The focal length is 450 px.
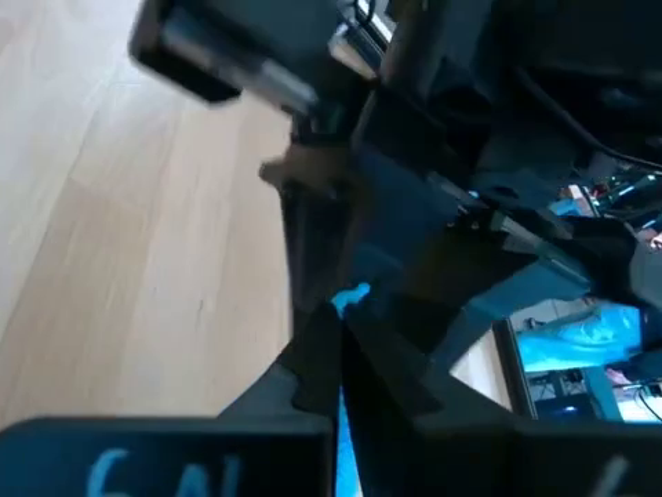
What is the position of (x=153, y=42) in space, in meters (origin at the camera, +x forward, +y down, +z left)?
(0.097, -0.046, 0.040)

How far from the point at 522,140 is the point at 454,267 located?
0.148 ft

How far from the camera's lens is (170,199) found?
242 millimetres

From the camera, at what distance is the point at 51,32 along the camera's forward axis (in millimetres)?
217

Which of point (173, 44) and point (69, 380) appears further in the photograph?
point (69, 380)

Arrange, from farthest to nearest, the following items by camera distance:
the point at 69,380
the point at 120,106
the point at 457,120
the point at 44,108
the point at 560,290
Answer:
the point at 120,106
the point at 44,108
the point at 69,380
the point at 560,290
the point at 457,120

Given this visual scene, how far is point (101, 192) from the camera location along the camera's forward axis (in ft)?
0.682

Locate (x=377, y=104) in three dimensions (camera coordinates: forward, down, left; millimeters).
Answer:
(108, -34, -11)

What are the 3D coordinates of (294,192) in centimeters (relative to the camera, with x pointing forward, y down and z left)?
(13.8, -1.7, 1.2)

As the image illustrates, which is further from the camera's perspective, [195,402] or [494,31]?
[195,402]

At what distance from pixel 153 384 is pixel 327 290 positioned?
113 mm

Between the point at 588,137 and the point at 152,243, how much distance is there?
7.42 inches

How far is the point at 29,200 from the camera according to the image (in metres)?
0.178

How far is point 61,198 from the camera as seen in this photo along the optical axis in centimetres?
19.0

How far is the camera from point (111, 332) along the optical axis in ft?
0.615

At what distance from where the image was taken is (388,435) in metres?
0.067

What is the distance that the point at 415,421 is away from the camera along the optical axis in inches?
2.20

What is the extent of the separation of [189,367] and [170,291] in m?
0.039

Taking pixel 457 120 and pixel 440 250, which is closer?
pixel 457 120

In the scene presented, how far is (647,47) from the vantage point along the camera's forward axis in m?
0.098

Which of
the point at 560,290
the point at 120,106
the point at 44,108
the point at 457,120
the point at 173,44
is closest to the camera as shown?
the point at 173,44

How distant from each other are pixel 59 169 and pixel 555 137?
197mm

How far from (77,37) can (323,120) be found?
19.2 cm
